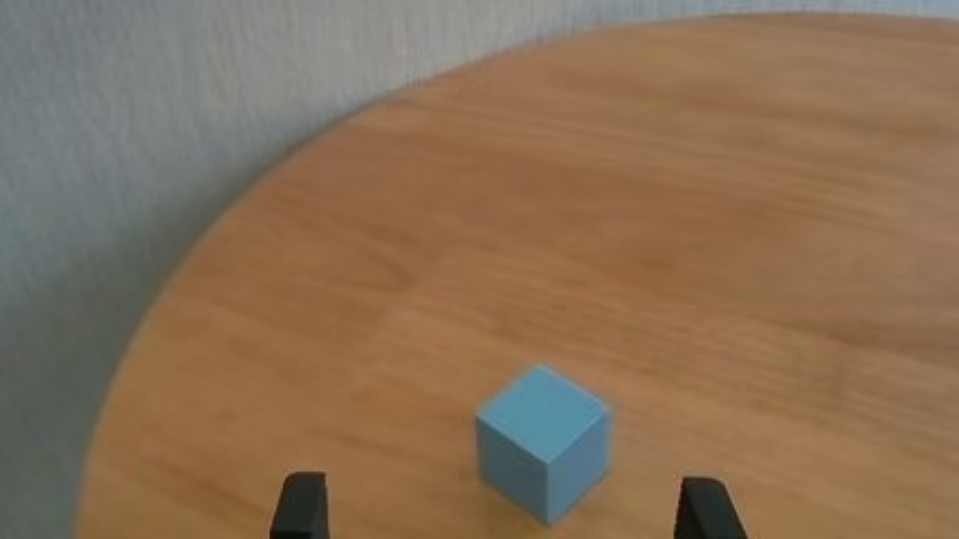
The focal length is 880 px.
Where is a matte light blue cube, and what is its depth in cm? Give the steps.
Position in the image: (544, 427)
Edge pixels: (489, 401), (598, 481)
Size in pixels = √((598 − 489)² + (481 − 401)²) = 135 px
True size ≈ 4.4 cm
Depth = focal length × true size / size in pixels = 880 × 4.4 / 135 = 28.7 cm
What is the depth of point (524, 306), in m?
0.353
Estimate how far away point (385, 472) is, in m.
0.293
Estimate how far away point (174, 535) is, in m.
0.279
